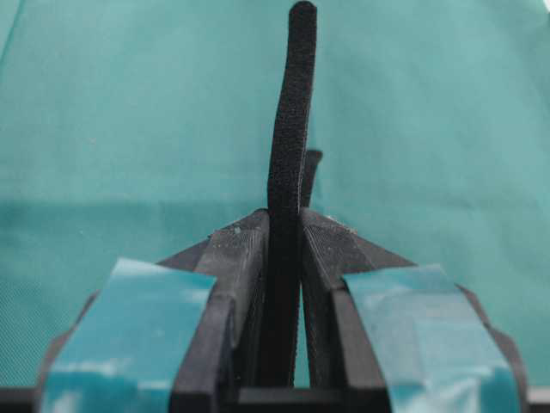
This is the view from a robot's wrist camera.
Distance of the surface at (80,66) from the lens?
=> Estimated at 45.7 cm.
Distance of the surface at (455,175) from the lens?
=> Estimated at 42.4 cm.
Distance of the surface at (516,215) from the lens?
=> Estimated at 40.6 cm.
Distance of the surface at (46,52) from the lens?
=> Estimated at 46.1 cm.
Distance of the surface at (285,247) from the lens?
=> Estimated at 15.3 cm.
